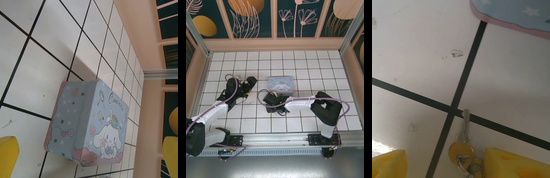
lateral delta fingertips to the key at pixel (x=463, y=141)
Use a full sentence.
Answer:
With respect to the gripper tips, the lateral displacement of the key at pixel (x=463, y=141) is 0.4 inches to the right.
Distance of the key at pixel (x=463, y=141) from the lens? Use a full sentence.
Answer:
The z-distance from the camera to the key at pixel (x=463, y=141) is 3.8 inches.
